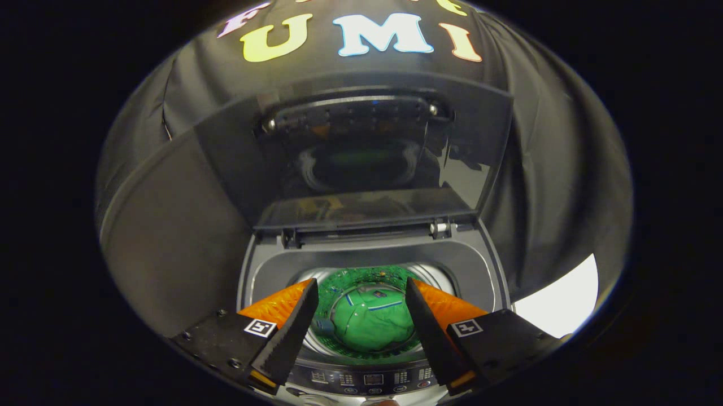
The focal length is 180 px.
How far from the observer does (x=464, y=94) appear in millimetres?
128

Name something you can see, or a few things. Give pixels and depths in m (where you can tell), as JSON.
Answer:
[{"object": "green clothes", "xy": [370, 321]}, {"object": "raised glossy lid", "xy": [361, 152], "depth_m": 0.179}]

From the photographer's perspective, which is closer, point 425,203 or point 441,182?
point 441,182

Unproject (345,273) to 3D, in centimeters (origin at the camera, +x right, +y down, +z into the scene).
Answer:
(-3.1, 10.5, 25.5)

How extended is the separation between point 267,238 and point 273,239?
0.036 feet

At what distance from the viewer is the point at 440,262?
0.254m

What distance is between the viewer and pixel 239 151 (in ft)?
0.548

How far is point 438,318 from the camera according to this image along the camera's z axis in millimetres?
81

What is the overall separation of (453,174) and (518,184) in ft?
2.070

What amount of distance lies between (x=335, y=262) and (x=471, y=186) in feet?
0.718

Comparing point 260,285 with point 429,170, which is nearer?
point 429,170

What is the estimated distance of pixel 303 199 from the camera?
22.1cm

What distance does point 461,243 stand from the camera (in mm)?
220

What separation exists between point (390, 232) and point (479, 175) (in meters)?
0.153

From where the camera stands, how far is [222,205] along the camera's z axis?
220 mm

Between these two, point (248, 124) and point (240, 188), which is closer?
point (248, 124)

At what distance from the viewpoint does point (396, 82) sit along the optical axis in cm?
12.5

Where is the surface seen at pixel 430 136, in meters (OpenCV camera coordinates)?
(0.065, -0.087, 0.166)
